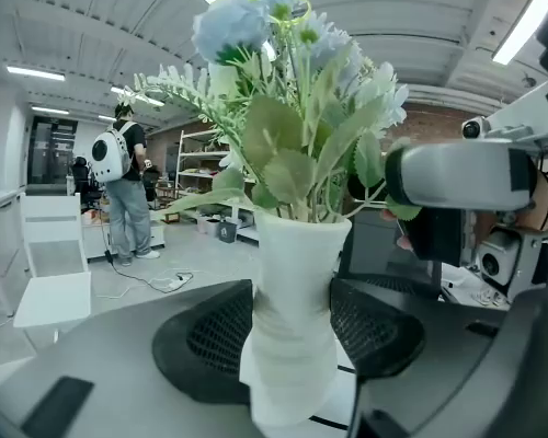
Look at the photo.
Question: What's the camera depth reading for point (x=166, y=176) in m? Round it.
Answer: 4.3 meters

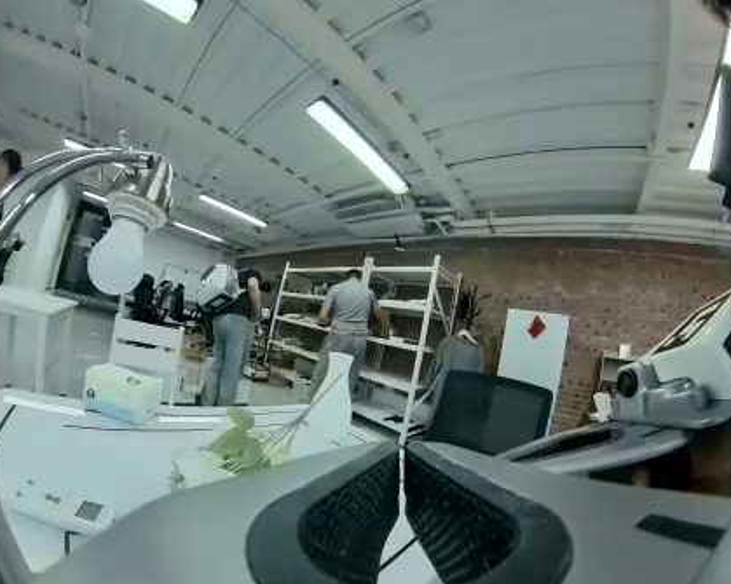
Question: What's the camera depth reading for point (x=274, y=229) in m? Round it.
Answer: 5.5 meters

